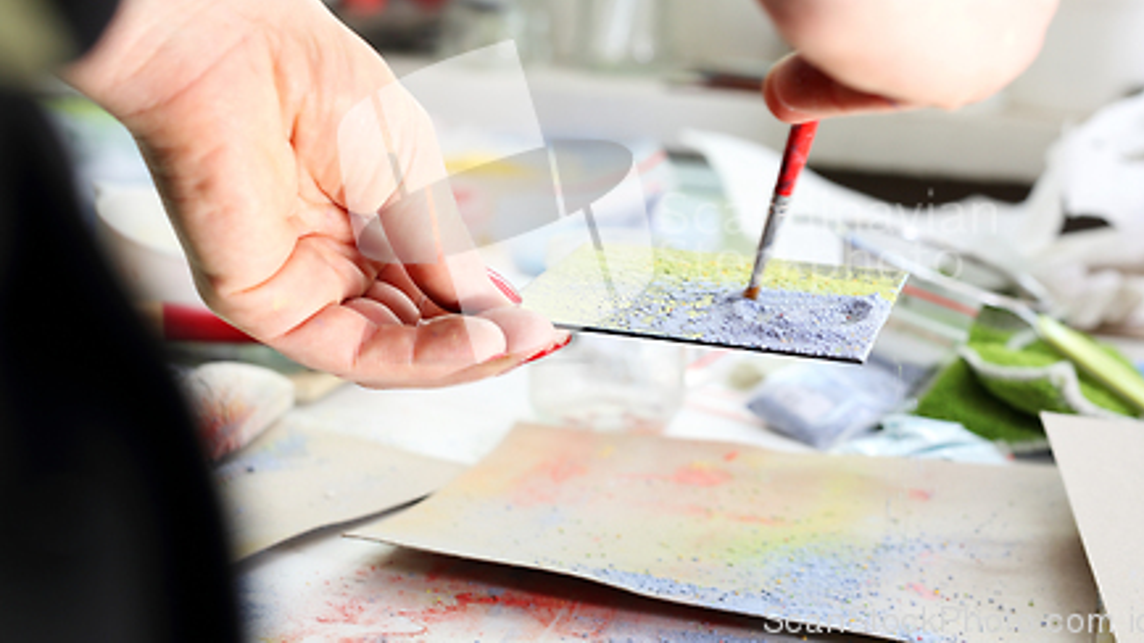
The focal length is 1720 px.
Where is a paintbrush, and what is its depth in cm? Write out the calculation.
Pixel: (781, 198)
Edges: (749, 296), (807, 122)
Size in pixels = √((807 - 749)² + (296 - 122)²) = 183 px
Real size ≈ 6.7 cm
Distance from the camera = focal length · real size / size in pixels = 1720 · 6.7 / 183 = 63.0 cm
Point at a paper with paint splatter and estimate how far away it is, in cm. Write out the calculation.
Pixel: (771, 531)
Edges: (359, 531), (1087, 567)
Size in pixels = √((1087 - 359)² + (567 - 531)²) = 729 px
Real size ≈ 28.7 cm
Distance from the camera = focal length · real size / size in pixels = 1720 · 28.7 / 729 = 67.7 cm
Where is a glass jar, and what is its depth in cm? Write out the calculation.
Pixel: (610, 383)
Edges: (531, 388), (684, 380)
Size in pixels = √((684 - 531)² + (388 - 380)²) = 153 px
Real size ≈ 7.0 cm
Distance from the camera = focal length · real size / size in pixels = 1720 · 7.0 / 153 = 78.7 cm
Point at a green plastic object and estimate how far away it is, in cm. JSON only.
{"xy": [1111, 372], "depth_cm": 77.3}
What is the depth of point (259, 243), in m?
0.604
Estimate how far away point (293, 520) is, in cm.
67.2
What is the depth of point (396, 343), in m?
0.617
